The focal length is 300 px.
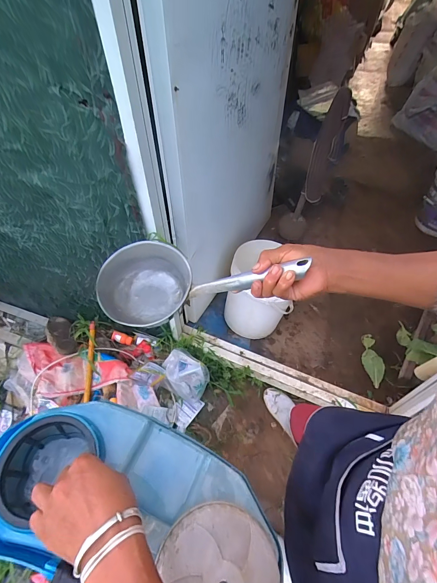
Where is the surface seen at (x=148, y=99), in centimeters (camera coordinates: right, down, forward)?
(-13.9, -38.0, 58.7)

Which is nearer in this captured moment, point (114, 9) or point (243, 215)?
point (114, 9)

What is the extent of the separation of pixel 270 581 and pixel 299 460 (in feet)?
1.127

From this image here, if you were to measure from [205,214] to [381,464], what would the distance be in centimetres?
148.3

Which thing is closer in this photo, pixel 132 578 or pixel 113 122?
pixel 132 578

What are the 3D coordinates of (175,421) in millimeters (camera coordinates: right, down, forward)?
(-167, 500, 1164)

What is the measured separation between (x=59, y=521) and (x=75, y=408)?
161 mm

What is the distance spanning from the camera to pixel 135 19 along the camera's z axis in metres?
0.499

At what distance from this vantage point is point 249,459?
1.116 m

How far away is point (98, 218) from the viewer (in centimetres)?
77.3

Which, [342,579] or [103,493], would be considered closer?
[103,493]

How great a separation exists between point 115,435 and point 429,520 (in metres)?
0.352

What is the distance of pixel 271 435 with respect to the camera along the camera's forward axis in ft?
3.899

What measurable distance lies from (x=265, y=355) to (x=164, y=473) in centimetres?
97.9

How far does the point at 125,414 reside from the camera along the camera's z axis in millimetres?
424

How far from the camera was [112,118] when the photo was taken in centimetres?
56.3

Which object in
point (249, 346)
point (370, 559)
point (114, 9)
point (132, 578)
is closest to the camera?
point (132, 578)

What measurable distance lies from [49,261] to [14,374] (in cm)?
55.7

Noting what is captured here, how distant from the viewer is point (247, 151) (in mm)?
1298

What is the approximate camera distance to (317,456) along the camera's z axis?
57.4 cm

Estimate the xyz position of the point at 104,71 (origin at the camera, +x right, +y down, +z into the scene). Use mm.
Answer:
(-192, -372, 500)

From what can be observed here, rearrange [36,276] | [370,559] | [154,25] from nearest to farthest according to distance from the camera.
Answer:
[370,559], [154,25], [36,276]

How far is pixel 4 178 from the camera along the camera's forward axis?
2.398 feet
